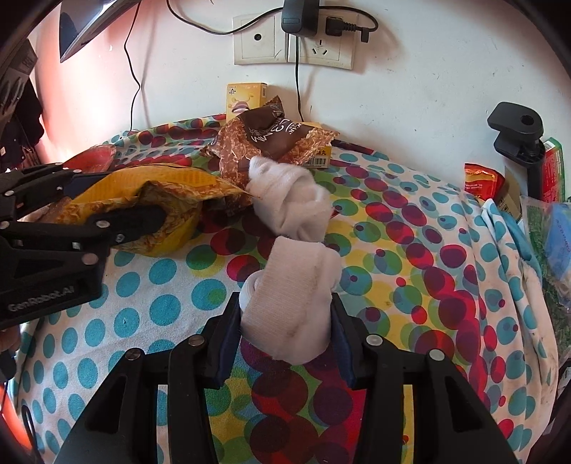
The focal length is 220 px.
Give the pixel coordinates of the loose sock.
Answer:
(289, 200)

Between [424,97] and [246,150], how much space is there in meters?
0.231

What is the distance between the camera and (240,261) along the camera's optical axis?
0.513 feet

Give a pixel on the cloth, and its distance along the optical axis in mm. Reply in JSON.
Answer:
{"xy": [410, 250], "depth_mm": 163}

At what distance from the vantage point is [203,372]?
6.2 centimetres

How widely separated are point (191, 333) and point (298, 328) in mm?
73

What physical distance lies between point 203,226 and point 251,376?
0.126 metres

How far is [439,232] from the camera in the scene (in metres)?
0.177

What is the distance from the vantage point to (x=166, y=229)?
0.123 m

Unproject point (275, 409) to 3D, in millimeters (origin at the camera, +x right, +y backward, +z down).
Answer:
(-5, -92, 88)

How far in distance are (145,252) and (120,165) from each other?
268 millimetres

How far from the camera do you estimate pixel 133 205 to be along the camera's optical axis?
9.8 cm

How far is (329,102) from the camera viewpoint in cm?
24.7

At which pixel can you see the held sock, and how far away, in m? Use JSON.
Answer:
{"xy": [289, 300], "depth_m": 0.090}

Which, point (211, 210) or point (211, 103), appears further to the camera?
point (211, 103)

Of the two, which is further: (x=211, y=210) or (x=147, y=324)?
(x=211, y=210)

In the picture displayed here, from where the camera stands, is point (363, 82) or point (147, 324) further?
point (363, 82)

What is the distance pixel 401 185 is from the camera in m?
0.227

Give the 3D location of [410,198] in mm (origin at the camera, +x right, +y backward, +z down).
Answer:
(138, -211, -49)

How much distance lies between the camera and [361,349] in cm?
7.1
